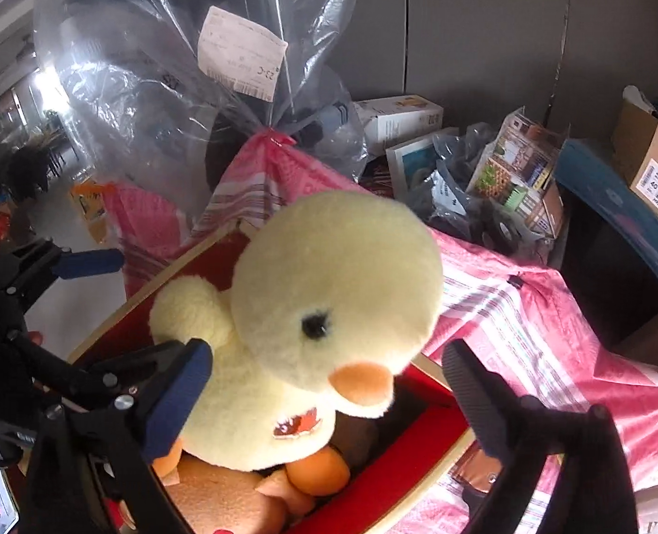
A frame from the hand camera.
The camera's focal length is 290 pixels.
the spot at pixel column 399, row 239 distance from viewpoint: 5 inches
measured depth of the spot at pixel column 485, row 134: 17 inches
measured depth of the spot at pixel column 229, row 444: 6 inches
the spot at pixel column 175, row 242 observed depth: 14 inches
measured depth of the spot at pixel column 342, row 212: 5 inches
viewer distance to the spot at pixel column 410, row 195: 19 inches
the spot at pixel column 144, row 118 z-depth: 10 inches
